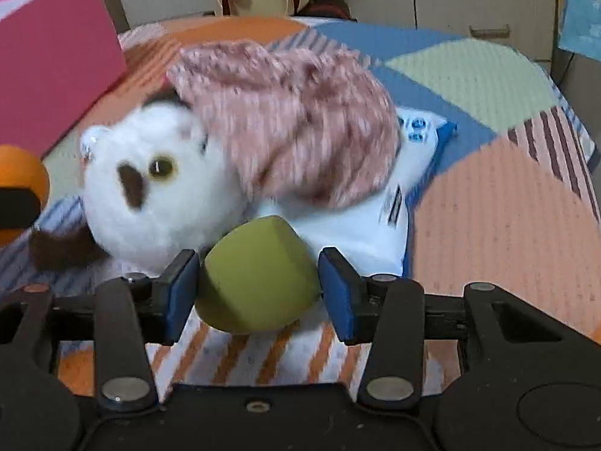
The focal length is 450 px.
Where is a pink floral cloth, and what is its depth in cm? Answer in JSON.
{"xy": [288, 120], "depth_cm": 17.0}
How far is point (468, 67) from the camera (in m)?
0.315
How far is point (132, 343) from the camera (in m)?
0.069
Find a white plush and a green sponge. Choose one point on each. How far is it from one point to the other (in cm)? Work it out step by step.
White plush: pixel (161, 210), depth: about 17.2 cm
Green sponge: pixel (258, 282), depth: about 12.7 cm
Gap across the image: about 4.1 cm
Depth gap = 17.2 - 12.7 = 4.5 cm
Distance = sqrt(gap across the image^2 + depth gap^2) = sqrt(4.1^2 + 4.5^2) = 6.1 cm
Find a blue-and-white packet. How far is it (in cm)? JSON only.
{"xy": [407, 167], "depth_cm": 20.1}
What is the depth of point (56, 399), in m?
0.051
